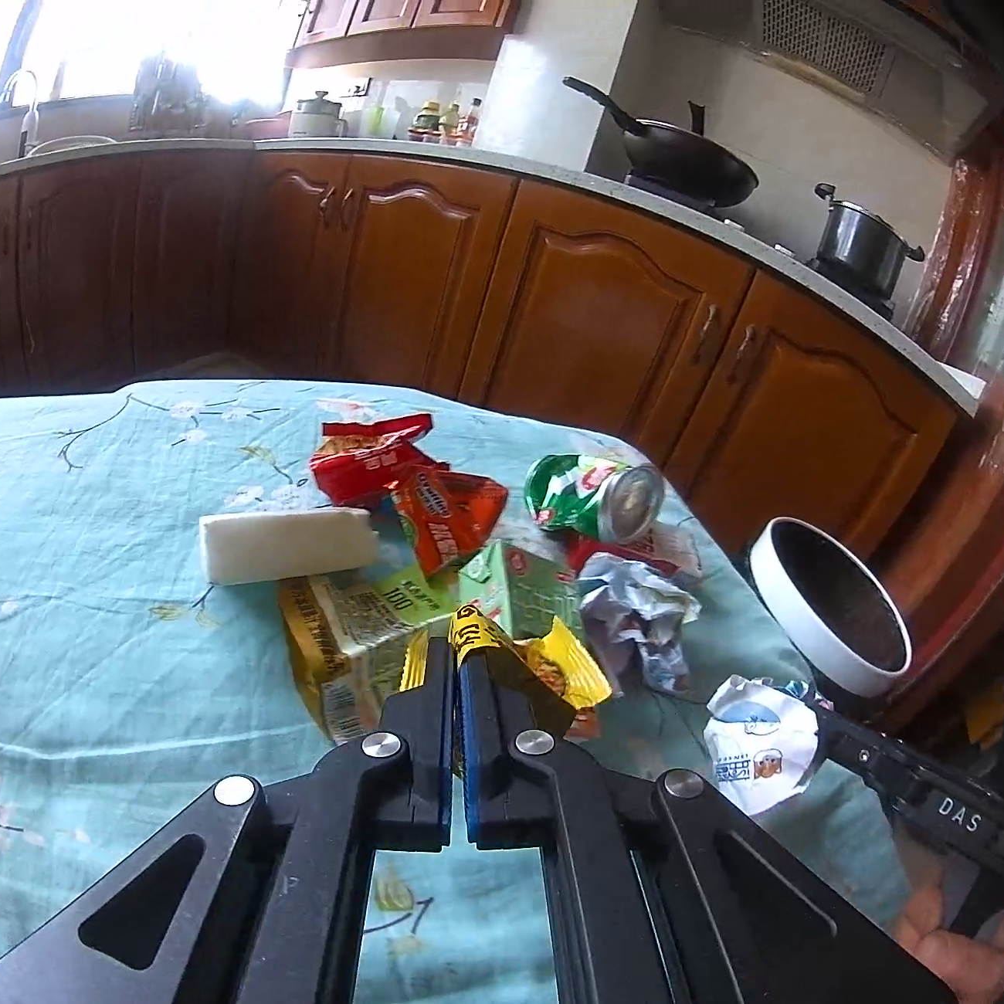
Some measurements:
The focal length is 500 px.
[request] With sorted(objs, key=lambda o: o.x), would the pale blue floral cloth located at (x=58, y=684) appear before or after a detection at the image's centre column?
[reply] Before
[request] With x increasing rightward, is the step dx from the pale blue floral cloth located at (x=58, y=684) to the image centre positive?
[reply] Yes
